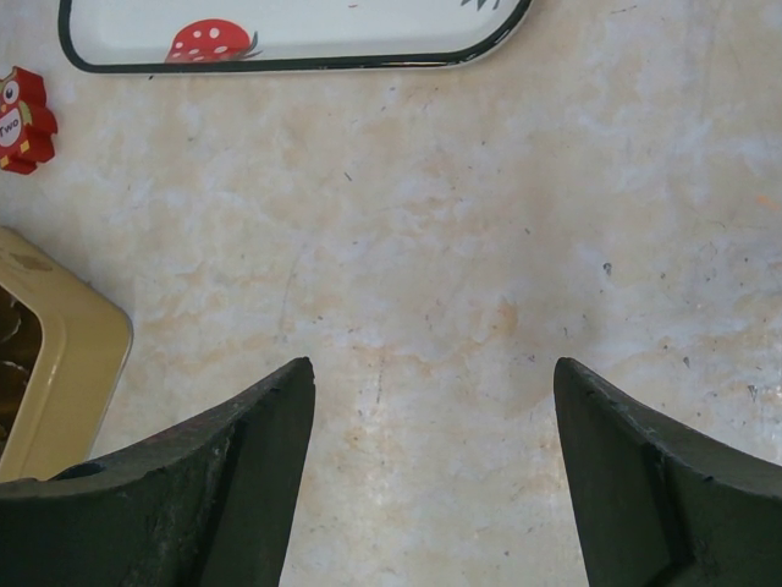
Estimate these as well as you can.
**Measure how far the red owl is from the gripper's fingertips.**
0.424 m

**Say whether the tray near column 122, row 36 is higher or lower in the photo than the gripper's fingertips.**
higher

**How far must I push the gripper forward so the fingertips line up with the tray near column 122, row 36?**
0.307 m

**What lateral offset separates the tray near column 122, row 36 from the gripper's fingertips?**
left by 0.231 m

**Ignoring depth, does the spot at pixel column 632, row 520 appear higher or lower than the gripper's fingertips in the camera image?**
lower

